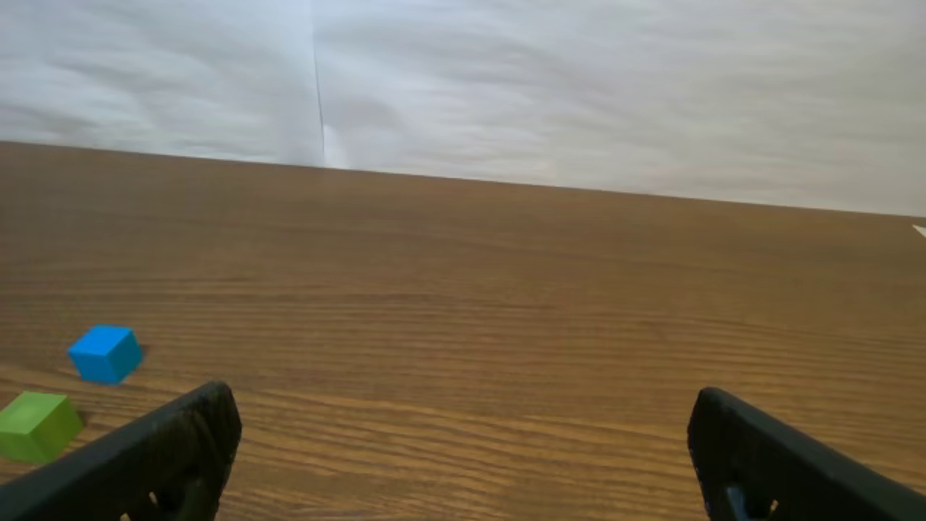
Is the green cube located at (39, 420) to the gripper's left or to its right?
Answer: Easy: left.
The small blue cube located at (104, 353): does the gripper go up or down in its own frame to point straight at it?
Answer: It's down.
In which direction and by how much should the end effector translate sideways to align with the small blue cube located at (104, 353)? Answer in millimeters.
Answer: Best guess: 234 mm to the left.
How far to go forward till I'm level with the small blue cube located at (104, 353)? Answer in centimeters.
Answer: Still 16.4 cm.
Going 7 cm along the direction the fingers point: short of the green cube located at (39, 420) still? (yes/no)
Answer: Yes
